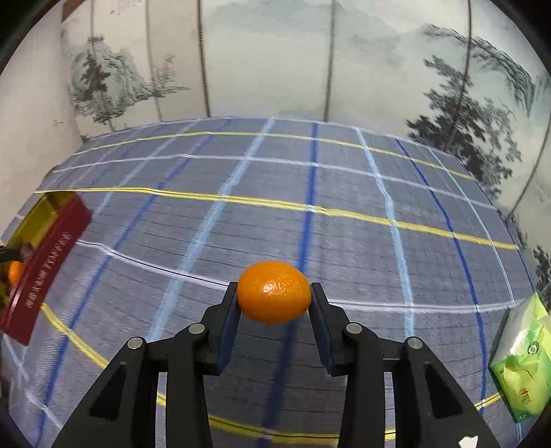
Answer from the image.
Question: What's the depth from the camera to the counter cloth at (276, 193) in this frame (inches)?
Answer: 10.0 inches

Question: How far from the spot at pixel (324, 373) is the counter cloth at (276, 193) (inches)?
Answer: 7.9 inches

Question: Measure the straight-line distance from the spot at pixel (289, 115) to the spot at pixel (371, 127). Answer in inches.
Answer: 12.9 inches

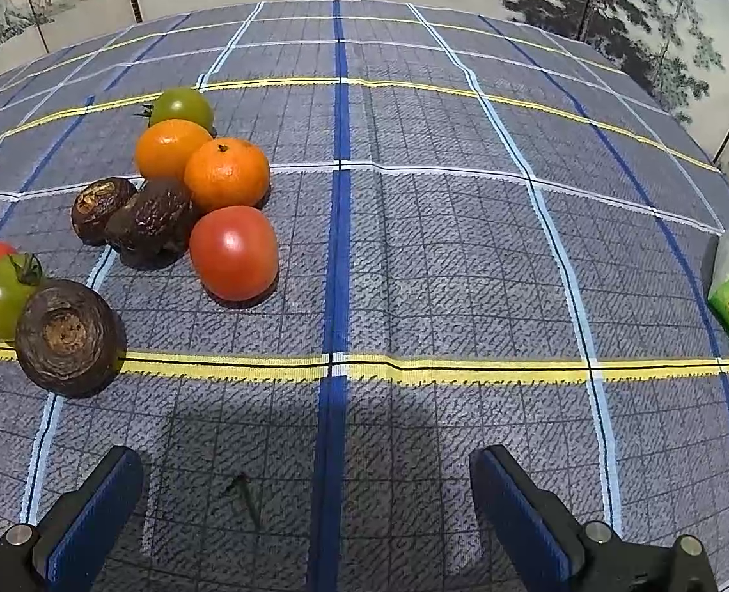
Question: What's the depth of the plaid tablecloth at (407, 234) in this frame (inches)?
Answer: 6.6 inches

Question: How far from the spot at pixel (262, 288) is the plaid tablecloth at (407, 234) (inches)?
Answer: 2.7 inches

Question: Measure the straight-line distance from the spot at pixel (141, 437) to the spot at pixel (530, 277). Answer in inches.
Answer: 6.4 inches

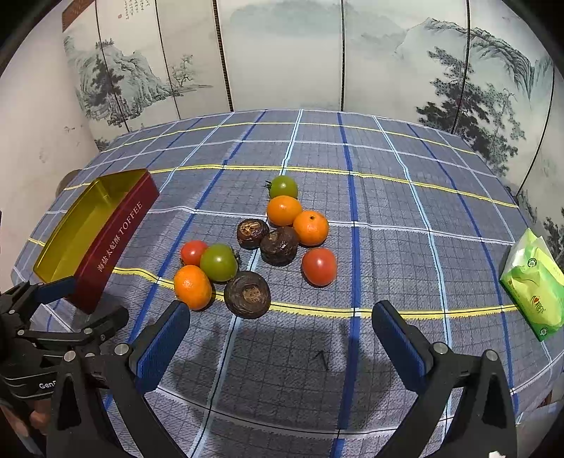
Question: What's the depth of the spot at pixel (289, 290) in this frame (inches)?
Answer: 7.9 inches

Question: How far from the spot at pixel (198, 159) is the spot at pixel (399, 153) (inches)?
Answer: 15.6 inches

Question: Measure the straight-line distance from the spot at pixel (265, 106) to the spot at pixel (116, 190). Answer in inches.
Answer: 29.7 inches

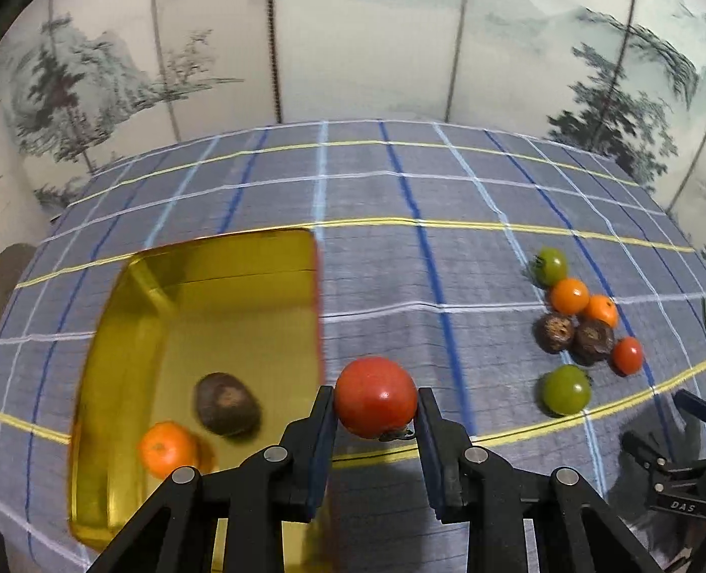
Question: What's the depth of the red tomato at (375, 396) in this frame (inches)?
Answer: 3.9 inches

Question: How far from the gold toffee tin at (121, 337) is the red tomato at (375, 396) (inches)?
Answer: 9.0 inches

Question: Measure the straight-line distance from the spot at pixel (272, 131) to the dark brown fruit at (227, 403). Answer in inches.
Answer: 19.7 inches

